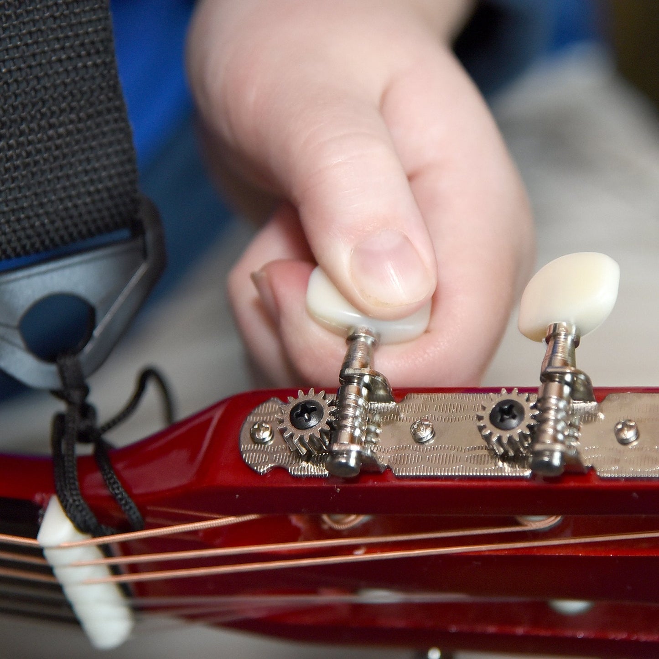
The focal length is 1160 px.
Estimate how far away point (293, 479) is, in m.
0.202
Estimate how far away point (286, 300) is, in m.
0.231
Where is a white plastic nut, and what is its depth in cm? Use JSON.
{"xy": [79, 594], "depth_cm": 23.4}
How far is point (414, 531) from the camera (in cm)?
21.4
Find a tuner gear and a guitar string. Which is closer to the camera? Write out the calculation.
Tuner gear: at (507, 423), depth ≈ 19.2 cm
Guitar string: at (308, 544), depth ≈ 21.7 cm
Depths: 19.2 < 21.7
Closer to the camera: tuner gear
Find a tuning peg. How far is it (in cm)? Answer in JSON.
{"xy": [561, 329], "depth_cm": 19.6}
